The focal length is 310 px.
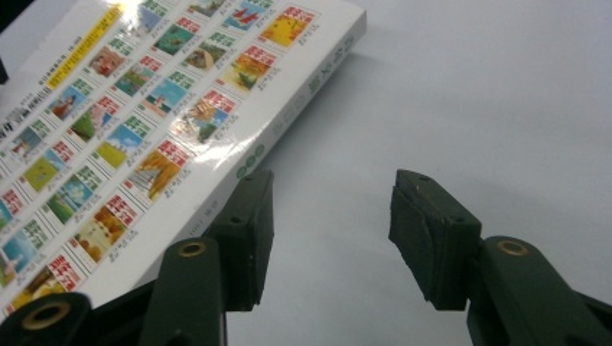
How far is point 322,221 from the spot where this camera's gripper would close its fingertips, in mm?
56

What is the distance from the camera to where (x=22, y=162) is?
20.2 centimetres

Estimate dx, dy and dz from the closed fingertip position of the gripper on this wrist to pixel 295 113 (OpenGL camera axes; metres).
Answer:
(-0.015, 0.039, -0.058)

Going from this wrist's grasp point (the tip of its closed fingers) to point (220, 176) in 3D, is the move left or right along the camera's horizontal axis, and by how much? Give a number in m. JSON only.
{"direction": "left", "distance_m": 0.052}

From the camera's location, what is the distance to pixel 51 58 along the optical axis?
0.234 m

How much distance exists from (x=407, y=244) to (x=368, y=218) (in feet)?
0.228

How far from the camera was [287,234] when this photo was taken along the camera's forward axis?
0.167 m

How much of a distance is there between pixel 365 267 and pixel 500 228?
62 mm

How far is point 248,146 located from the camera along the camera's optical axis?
159 millimetres

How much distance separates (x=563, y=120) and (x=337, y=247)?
127 mm

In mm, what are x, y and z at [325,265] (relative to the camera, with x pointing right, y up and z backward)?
(10, -46, -155)

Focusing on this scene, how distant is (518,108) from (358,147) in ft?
0.275

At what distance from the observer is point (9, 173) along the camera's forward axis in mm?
201

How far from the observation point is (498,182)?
0.148 metres

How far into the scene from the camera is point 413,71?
0.189 meters

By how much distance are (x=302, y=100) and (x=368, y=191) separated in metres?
0.060

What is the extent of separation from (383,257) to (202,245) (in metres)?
0.102

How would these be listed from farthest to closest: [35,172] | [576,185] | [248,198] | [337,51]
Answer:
[35,172] > [337,51] > [576,185] > [248,198]

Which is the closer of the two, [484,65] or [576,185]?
[576,185]

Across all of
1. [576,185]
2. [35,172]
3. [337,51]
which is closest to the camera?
[576,185]

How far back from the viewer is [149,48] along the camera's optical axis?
210 mm

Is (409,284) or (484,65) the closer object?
(409,284)

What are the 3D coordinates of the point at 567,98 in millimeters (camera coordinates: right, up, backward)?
(131, 37, -155)

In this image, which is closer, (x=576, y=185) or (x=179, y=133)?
(x=576, y=185)

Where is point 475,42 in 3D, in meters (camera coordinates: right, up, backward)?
(0.101, 0.078, -0.185)

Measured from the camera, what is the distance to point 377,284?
144 millimetres

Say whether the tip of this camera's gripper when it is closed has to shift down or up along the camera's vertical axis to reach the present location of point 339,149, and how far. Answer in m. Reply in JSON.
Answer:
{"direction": "up", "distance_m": 0.021}
